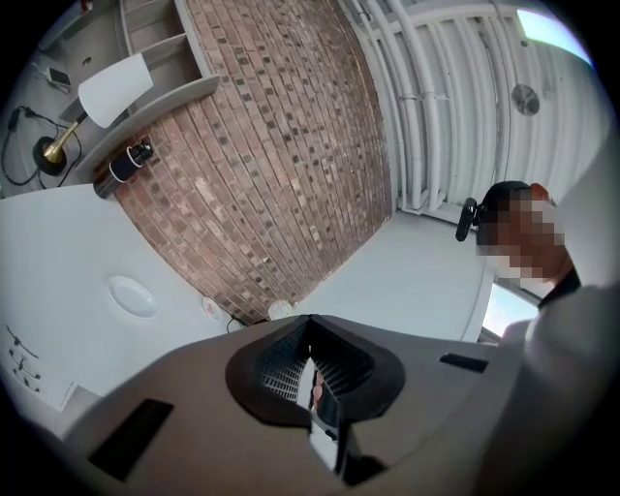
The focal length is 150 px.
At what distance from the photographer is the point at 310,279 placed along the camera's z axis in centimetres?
111.3

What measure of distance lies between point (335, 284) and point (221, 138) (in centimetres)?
120.8

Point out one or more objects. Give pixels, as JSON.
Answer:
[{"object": "dish", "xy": [131, 295]}]

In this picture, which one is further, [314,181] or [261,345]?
[314,181]

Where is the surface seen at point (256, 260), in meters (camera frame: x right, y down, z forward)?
(-0.294, 0.082, 0.782)

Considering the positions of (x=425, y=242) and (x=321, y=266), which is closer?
(x=321, y=266)

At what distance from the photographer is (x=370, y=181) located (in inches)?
44.72

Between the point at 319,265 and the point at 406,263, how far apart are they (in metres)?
0.788

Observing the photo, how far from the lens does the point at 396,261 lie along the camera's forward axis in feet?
3.929

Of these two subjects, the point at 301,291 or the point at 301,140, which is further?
the point at 301,291

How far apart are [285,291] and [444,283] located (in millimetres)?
1279

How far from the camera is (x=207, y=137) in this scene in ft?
1.451

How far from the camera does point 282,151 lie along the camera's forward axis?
0.649 m

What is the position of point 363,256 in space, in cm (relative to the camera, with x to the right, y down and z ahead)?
(51.0, 10.1, 131.9)

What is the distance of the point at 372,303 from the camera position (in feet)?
3.316

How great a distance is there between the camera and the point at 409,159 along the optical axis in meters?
1.056

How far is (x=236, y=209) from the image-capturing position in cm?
63.0

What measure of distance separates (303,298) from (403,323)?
2.546 ft
